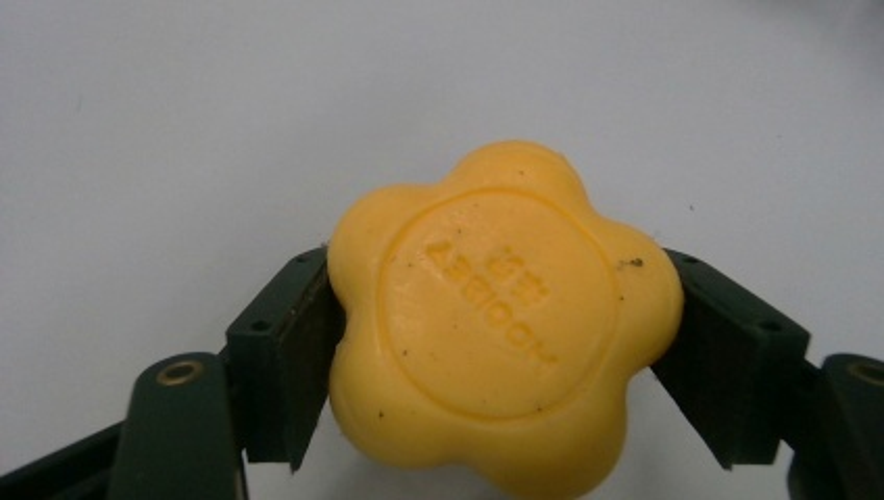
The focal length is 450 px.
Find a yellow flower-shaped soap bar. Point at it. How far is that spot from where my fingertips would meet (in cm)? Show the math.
Where the fingertips would meet: at (480, 280), depth ≈ 11.4 cm
Yellow flower-shaped soap bar: at (511, 296), depth ≈ 7.1 cm
Forward = object depth − fingertip depth = 7.1 − 11.4 = -4.3 cm
Right of the fingertips ≈ 0.1 cm
Down from the fingertips ≈ 0.0 cm
Distance = √(forward² + right² + down²) = √((-4.3)² + 0.1² + 0.0²) = 4.3 cm
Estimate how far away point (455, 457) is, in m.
0.071
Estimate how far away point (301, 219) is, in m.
0.145
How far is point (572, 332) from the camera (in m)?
0.070
